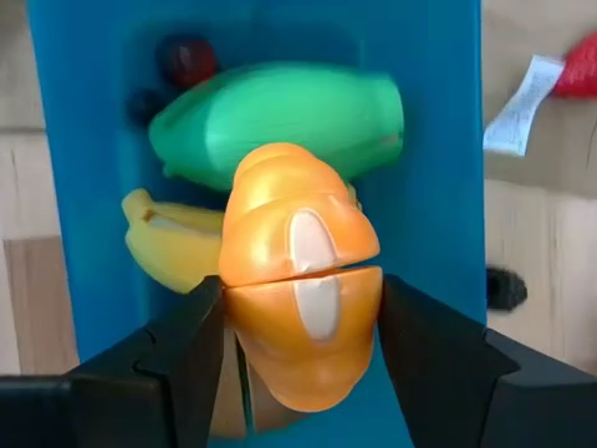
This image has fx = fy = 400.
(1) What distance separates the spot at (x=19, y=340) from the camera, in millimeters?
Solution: approx. 161 mm
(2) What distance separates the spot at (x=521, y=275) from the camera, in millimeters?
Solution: approx. 222 mm
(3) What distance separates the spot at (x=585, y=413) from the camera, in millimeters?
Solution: approx. 47 mm
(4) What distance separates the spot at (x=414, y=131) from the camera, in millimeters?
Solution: approx. 151 mm
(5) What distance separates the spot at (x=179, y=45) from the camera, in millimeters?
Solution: approx. 152 mm
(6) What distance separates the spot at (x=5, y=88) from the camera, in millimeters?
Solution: approx. 149 mm
